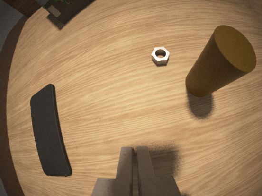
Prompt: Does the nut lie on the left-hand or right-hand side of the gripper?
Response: Right, judging by the image.

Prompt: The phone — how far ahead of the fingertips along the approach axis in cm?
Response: 2.9 cm from the fingertips.

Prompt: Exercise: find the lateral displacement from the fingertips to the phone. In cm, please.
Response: 13.3 cm left, approximately.

